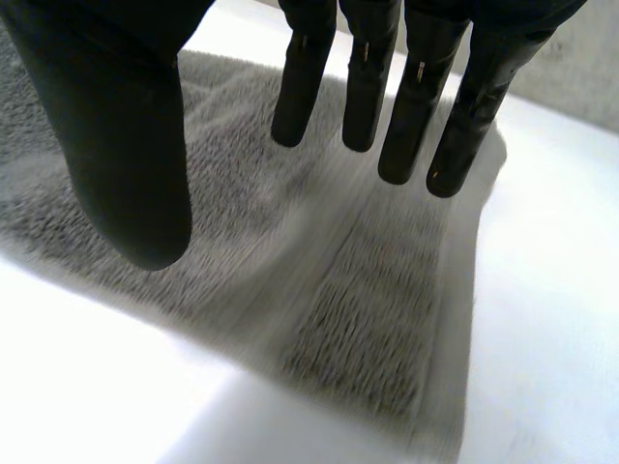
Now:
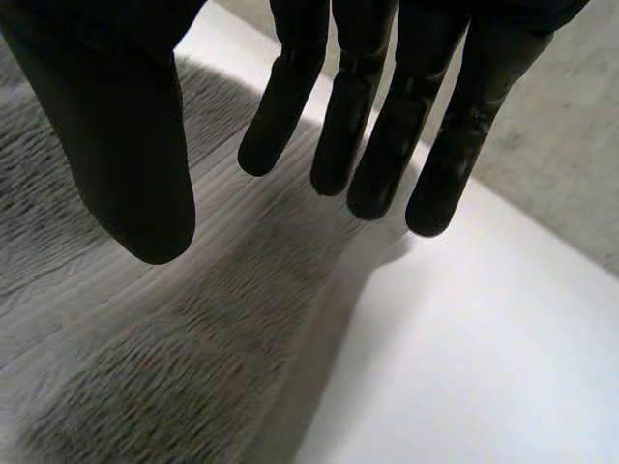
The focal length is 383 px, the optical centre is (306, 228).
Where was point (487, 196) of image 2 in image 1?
[541, 114]
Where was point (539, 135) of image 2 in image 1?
[585, 38]
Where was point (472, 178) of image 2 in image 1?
[520, 99]
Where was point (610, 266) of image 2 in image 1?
out of view
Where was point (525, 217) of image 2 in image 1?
[583, 124]
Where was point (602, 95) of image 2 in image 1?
out of view
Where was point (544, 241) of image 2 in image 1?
[608, 144]
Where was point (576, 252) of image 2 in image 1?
out of view
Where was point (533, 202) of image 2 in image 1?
[589, 108]
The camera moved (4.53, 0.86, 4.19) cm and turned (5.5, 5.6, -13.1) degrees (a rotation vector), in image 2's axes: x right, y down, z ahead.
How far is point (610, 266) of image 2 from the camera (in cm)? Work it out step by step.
Same point in image 1: out of view, so can't triangulate
Depth ≈ 49.4 cm
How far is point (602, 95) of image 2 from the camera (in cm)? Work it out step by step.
Same point in image 1: out of view, so can't triangulate
Depth ≈ 46.3 cm
